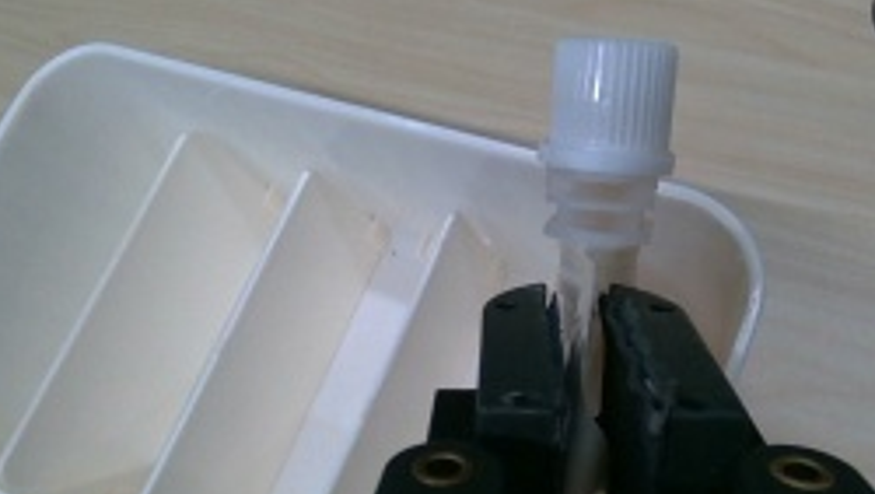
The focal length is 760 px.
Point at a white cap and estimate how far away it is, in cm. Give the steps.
Pixel: (610, 71)
Edge pixels: (608, 177), (612, 40)
Size in pixels = sqrt((612 - 608)**2 + (177 - 40)**2) = 137 px
True size ~ 1.6 cm
Depth = focal length * true size / size in pixels = 760 * 1.6 / 137 = 8.9 cm
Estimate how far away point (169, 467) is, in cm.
21.8
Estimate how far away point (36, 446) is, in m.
0.238
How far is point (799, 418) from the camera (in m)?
0.234
